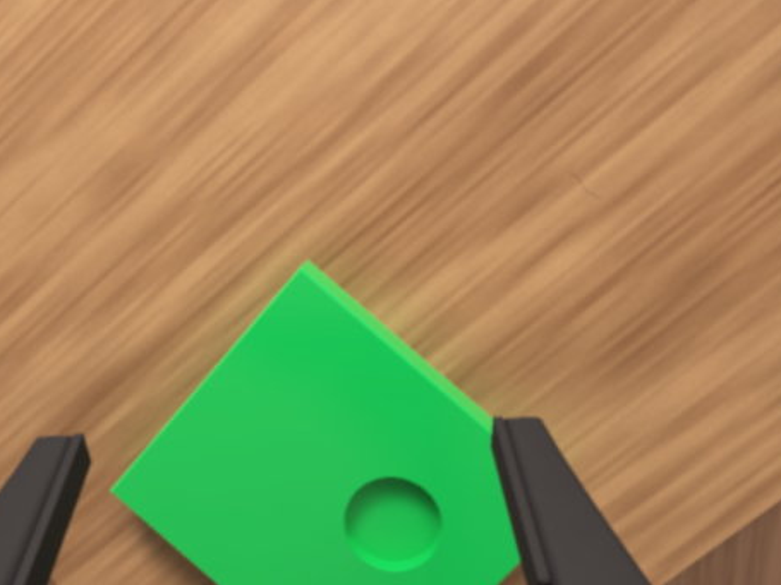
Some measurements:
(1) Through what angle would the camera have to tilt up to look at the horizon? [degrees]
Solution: 79°
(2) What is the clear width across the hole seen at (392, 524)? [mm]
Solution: 23 mm
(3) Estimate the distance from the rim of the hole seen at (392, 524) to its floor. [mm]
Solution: 4 mm
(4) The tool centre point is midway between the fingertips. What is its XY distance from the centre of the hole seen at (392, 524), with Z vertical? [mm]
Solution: 42 mm
